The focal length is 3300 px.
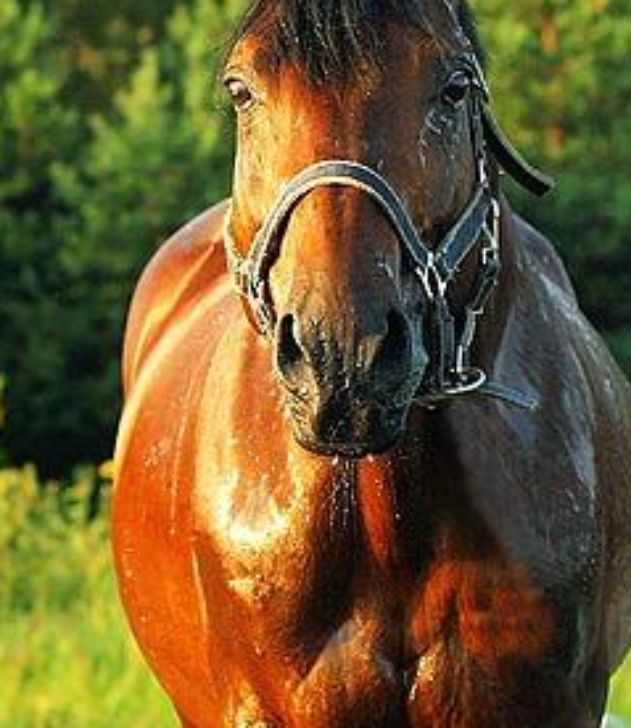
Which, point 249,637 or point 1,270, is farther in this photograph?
point 1,270

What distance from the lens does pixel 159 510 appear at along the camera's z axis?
7.47 meters

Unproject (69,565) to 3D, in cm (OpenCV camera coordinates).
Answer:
(-126, 104, 1699)

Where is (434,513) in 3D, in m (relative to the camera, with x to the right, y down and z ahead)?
(0.22, 0.27, 6.05)

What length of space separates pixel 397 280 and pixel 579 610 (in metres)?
1.07

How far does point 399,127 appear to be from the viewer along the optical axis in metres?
5.64

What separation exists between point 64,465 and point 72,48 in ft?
51.3

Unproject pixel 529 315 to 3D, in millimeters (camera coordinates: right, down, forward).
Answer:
(418, -96, 6452)

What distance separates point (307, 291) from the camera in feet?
17.3

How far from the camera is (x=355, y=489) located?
19.8ft

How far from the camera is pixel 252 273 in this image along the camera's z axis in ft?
18.4

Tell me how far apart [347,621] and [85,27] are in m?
36.8

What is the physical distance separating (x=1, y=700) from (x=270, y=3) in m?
8.46

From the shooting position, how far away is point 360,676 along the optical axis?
19.8ft

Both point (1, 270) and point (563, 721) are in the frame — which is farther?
point (1, 270)

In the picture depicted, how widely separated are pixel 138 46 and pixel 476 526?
3626cm

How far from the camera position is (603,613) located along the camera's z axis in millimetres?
6480

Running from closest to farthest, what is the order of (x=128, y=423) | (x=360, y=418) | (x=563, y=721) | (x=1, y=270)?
(x=360, y=418) → (x=563, y=721) → (x=128, y=423) → (x=1, y=270)

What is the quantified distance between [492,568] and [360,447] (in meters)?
0.86

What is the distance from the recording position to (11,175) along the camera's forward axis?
27.1 metres

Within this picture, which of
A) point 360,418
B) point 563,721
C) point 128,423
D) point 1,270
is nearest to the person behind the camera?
point 360,418

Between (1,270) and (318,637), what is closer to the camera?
(318,637)

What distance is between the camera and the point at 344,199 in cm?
543
